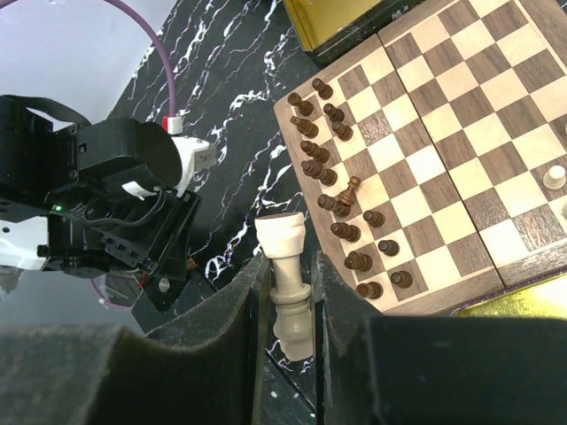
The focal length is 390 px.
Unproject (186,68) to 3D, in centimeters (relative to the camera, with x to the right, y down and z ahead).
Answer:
(-14.8, -22.2, 60.4)

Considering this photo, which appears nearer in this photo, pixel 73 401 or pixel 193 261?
pixel 73 401

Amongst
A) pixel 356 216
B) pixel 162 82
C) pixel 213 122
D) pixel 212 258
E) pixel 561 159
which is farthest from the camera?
pixel 162 82

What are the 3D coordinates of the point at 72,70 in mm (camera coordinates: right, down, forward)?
(-359, -242, 678)

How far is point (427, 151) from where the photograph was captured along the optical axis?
1.158 feet

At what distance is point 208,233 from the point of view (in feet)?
1.703

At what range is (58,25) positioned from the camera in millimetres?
626

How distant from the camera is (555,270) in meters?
0.276

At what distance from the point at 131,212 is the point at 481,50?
36.3 centimetres

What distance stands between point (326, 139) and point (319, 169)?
6.1 centimetres

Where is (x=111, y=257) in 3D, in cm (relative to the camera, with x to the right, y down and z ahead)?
(-21.3, 5.6, 49.2)

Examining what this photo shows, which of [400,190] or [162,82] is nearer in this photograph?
[400,190]

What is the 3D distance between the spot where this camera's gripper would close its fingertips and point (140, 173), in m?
0.201

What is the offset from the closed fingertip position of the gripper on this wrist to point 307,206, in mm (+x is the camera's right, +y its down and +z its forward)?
(24, -25, 266)

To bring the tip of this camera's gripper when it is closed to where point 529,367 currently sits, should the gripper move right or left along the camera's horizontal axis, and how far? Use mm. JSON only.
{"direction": "right", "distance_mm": 18}

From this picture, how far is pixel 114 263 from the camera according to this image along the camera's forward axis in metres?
0.503

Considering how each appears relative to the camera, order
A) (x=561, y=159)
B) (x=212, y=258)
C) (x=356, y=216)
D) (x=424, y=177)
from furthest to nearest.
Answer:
(x=212, y=258) → (x=356, y=216) → (x=424, y=177) → (x=561, y=159)

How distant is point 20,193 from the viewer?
10.98 inches

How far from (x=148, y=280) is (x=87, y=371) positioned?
1.831ft

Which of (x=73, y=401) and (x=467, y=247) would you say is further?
(x=467, y=247)

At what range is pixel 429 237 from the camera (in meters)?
0.338

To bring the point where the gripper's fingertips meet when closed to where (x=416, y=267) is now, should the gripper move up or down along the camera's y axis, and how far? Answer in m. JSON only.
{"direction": "down", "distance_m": 0.031}

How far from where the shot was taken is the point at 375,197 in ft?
1.226

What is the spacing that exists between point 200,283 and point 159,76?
13.86 inches

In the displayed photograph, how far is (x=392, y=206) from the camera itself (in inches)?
14.29

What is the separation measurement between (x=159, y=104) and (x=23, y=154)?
1.195 feet

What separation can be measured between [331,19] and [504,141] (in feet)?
0.867
